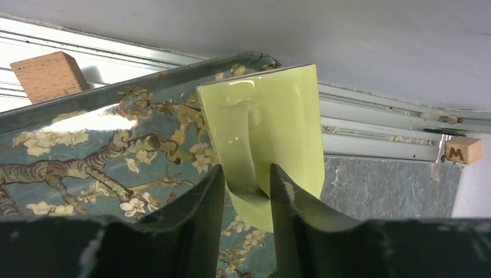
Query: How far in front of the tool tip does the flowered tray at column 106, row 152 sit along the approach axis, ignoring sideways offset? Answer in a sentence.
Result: The remaining forward travel before the fingers are even with the flowered tray at column 106, row 152 is 3.1 centimetres.
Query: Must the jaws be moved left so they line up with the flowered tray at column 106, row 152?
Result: yes
